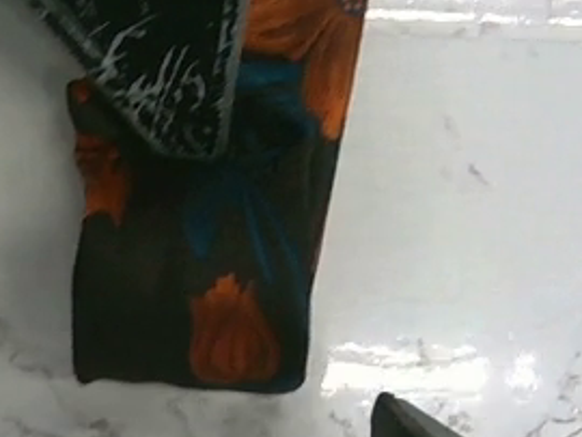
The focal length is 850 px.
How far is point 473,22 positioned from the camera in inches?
6.91

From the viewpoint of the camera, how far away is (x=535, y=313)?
184 mm

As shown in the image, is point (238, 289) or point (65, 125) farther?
point (65, 125)

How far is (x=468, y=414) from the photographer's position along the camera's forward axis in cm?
18.3

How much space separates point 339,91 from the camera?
16.2 centimetres

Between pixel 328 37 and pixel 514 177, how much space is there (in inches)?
1.96

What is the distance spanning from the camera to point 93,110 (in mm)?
145

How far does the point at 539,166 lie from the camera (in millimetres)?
181

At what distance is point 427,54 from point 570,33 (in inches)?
1.13

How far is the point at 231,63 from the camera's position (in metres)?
0.138

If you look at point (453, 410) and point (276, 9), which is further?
point (453, 410)

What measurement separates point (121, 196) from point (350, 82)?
5.1 centimetres

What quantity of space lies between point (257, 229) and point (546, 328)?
77mm

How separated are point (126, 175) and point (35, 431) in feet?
0.199

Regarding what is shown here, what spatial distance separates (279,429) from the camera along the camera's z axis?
175mm

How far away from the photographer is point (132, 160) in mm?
144

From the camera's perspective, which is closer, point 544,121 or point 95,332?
point 95,332

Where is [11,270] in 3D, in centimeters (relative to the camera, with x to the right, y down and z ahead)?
(-5.5, 1.0, 16.1)

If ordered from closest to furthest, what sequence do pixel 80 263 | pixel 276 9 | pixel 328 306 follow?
pixel 80 263 → pixel 276 9 → pixel 328 306

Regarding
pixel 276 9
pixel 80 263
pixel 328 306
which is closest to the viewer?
pixel 80 263

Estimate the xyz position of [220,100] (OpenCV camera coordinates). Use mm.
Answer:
(-12, -19, 142)

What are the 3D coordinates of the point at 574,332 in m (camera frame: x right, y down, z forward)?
(0.059, 0.024, 0.186)
